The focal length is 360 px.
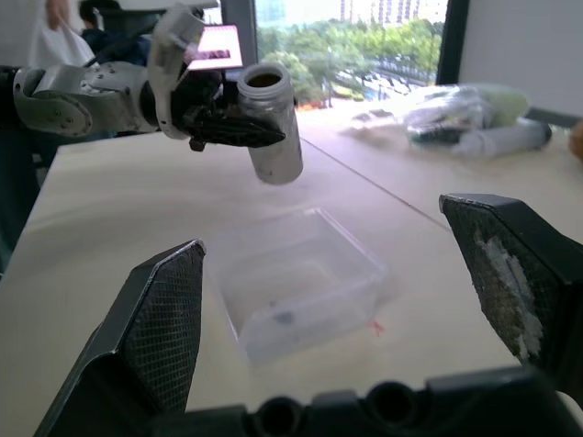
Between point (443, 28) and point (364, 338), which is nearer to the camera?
point (364, 338)

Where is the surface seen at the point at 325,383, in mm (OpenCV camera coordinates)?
(19, 94, 206)

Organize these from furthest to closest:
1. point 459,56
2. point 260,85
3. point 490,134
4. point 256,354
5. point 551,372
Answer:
1. point 459,56
2. point 490,134
3. point 260,85
4. point 256,354
5. point 551,372

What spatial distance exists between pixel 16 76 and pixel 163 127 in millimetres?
132

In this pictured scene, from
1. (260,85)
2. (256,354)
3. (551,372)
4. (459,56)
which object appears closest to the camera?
(551,372)

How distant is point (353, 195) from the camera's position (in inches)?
16.85

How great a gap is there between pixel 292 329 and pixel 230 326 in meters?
0.040

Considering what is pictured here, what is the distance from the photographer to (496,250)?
7.5 cm

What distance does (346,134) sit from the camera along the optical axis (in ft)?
2.126

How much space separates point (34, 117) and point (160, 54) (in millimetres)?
147

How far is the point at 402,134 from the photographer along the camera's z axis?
627mm

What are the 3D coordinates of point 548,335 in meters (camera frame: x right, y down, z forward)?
(0.043, 0.020, 0.061)

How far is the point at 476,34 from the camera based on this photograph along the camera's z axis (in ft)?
2.606

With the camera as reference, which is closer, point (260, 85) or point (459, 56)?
point (260, 85)

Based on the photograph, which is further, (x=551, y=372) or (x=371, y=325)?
(x=371, y=325)

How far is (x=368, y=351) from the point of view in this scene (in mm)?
228

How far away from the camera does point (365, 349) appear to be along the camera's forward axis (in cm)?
22.9

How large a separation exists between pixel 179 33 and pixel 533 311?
0.841ft

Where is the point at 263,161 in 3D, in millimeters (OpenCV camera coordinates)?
(-26, -52, 330)

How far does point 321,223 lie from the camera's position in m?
0.362

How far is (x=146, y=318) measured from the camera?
6.7 centimetres
